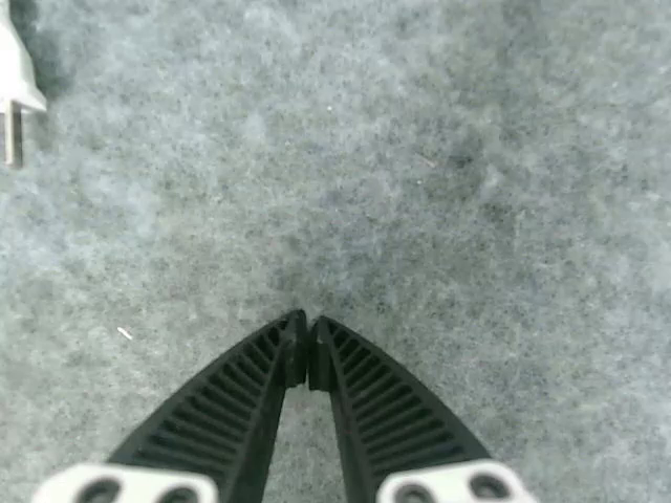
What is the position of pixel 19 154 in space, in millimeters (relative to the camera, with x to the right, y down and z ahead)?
(-79, -23, 121)

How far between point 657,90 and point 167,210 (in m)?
0.13

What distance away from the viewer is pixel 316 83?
0.12 metres

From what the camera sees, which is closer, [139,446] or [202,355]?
[139,446]

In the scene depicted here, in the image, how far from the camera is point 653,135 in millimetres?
126

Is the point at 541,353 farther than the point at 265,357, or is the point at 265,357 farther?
the point at 541,353

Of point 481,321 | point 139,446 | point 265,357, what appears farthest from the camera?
point 481,321

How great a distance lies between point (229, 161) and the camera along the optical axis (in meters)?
0.12

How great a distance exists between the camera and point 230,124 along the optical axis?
12.4 centimetres

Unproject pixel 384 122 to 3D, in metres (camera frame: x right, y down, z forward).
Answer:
(0.014, -0.032, 0.125)

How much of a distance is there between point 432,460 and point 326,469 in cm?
5.9

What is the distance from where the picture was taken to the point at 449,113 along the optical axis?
0.409ft

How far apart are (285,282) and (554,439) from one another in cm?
8.5

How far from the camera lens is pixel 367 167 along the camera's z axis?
12.5 centimetres

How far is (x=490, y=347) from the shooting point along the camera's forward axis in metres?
0.13

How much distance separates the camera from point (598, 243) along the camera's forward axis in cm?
12.8

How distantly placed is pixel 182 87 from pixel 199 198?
29mm

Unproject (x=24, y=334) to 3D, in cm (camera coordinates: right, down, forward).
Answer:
(-8.1, 2.3, 12.6)

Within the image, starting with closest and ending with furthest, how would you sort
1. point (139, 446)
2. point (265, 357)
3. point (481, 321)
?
1. point (139, 446)
2. point (265, 357)
3. point (481, 321)

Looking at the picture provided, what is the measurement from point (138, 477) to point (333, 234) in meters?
0.07

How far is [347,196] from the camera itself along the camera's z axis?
0.13 meters

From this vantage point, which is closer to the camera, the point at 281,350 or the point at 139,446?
the point at 139,446

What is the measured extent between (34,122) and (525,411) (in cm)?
15.1
